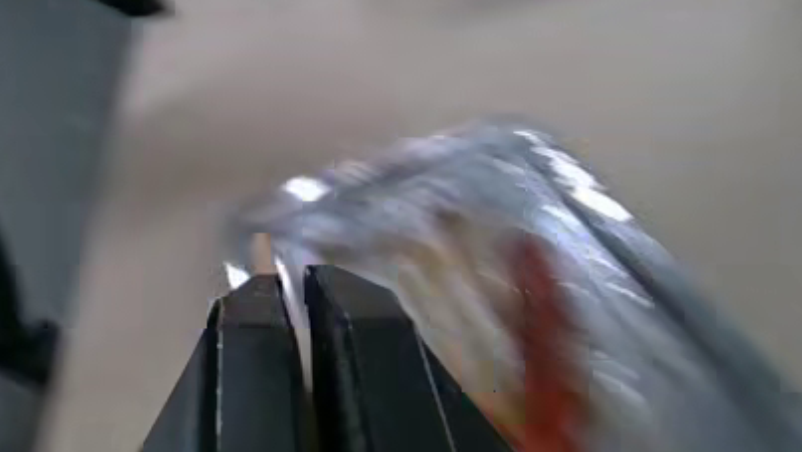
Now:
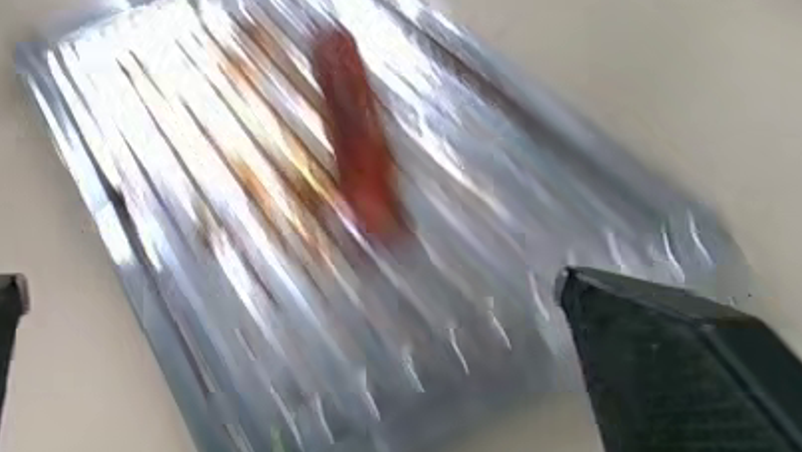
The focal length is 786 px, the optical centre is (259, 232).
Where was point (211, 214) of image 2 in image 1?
hidden
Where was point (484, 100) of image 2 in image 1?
[683, 345]
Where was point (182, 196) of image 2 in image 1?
hidden
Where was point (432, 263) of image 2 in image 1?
out of view
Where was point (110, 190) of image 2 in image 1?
hidden
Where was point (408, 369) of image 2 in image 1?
out of view
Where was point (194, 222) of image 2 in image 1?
hidden
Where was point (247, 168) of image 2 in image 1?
hidden
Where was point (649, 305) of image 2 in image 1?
on the gripper
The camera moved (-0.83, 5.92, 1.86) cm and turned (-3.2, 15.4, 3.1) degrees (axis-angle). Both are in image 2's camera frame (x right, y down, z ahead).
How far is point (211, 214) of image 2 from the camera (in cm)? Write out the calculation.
Same point in image 1: hidden, so can't triangulate
Depth by eye ≈ 24.4 cm
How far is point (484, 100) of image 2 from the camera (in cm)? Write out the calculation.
Same point in image 1: (683, 345)
Lens distortion: small
With the camera's turn undone = (683, 345) rotated by (3.2, -15.4, -3.1) degrees = (442, 276)
Shift in y = 276 - 100 = 176 px
Pixels from centre = 276 - 232 = 44 px
Depth = (focal length × move down - pixels from centre × move ahead) / shift = (786 × 5.92 - 44 × 1.86) / 176 = (4653.12 - 81.84) / 176 = 4571.28 / 176 = 26.0 cm
